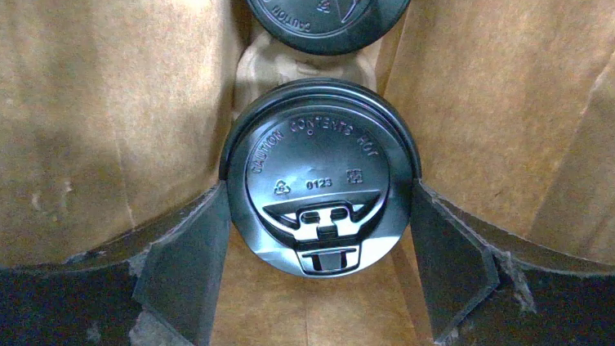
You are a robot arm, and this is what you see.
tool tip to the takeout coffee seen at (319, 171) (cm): 1
